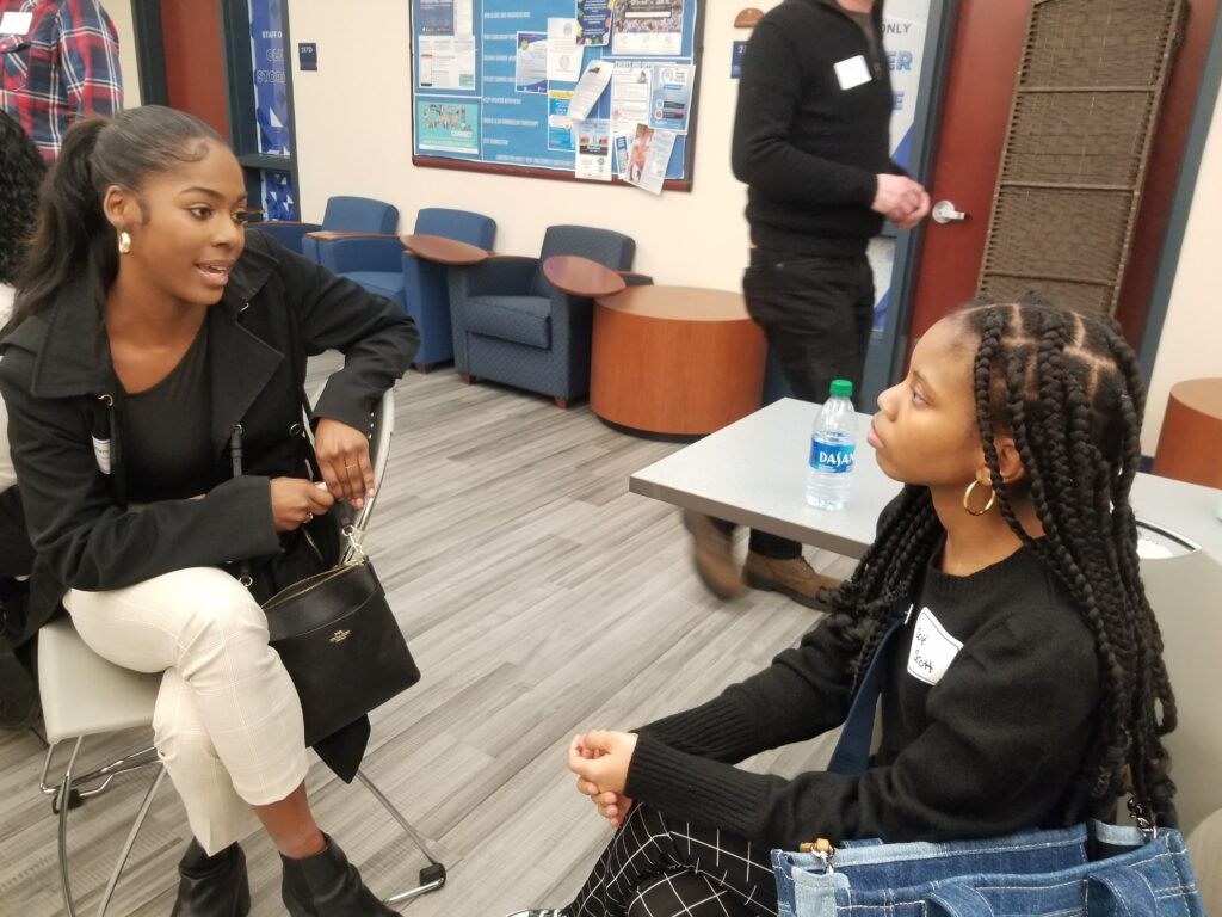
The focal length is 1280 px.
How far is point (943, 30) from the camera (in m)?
3.970
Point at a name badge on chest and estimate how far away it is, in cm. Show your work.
Location: (931, 650)
Opposite edges: (930, 683), (931, 611)
Size in the image = √((931 − 930)² + (683 − 611)²) = 72 px
Real size ≈ 8.1 cm
Distance from the camera = focal length × real size ÷ size in the image = 1280 × 8.1 ÷ 72 = 144.0 cm
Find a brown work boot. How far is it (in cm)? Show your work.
Location: (790, 579)
Opposite edges: (745, 564), (829, 595)
Size in the image = √((829 − 745)² + (595 − 564)²) = 90 px
Real size ≈ 21.0 cm
Distance from the camera = focal length × real size ÷ size in the image = 1280 × 21.0 ÷ 90 = 298.7 cm
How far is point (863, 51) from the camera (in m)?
2.455
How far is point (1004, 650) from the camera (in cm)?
132.1
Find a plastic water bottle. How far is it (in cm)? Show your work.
Location: (832, 449)
Opposite edges: (824, 509), (843, 379)
Size in the image = √((843 − 824)² + (509 − 379)²) = 131 px
Real size ≈ 19.5 cm
Distance from the camera = focal length × real size ÷ size in the image = 1280 × 19.5 ÷ 131 = 190.5 cm
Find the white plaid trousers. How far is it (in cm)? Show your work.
Location: (205, 693)
Opposite edges: (147, 579), (264, 802)
Size in the image = √((264 − 147)² + (802 − 579)²) = 252 px
Real size ≈ 33.2 cm
Distance from the camera = focal length × real size ÷ size in the image = 1280 × 33.2 ÷ 252 = 168.6 cm
